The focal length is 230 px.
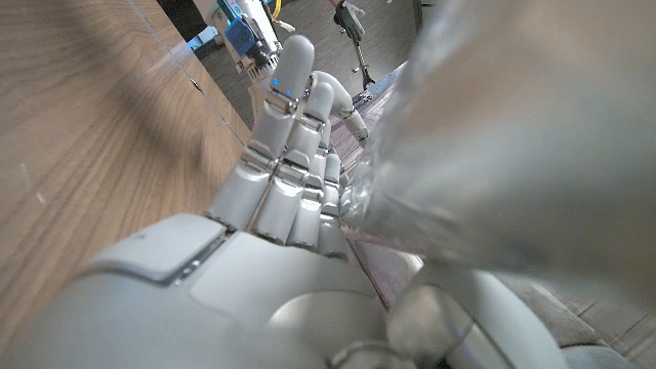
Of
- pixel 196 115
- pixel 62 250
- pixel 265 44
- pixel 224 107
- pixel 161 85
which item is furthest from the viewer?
pixel 224 107

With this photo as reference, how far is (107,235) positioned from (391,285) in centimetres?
47.2

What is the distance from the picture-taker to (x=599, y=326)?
0.365 metres

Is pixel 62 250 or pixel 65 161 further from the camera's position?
pixel 65 161

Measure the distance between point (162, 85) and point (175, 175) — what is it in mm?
177

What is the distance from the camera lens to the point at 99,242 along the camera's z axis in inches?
5.45

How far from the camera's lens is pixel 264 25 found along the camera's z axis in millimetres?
272

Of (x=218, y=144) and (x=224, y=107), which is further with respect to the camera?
(x=224, y=107)

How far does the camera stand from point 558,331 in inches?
15.22

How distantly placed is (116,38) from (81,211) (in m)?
0.269

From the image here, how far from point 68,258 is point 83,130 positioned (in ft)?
0.333

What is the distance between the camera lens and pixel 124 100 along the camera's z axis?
9.22 inches

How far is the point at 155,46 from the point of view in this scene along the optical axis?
39.6 centimetres

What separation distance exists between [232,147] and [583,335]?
713 millimetres

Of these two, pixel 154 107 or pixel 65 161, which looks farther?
pixel 154 107

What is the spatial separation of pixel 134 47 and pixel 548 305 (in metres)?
0.767

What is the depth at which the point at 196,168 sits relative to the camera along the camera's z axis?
29.9cm

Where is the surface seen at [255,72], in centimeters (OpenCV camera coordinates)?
(-8.8, -12.8, 26.2)

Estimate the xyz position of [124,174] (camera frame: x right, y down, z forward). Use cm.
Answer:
(-16.7, -1.3, 18.3)

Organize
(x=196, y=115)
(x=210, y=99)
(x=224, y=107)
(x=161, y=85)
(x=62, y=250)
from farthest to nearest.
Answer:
(x=224, y=107), (x=210, y=99), (x=196, y=115), (x=161, y=85), (x=62, y=250)

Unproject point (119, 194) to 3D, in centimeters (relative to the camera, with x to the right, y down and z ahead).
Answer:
(-15.8, 0.1, 16.9)

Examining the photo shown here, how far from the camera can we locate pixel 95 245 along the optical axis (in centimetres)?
13.5

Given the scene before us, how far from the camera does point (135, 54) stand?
0.312 m
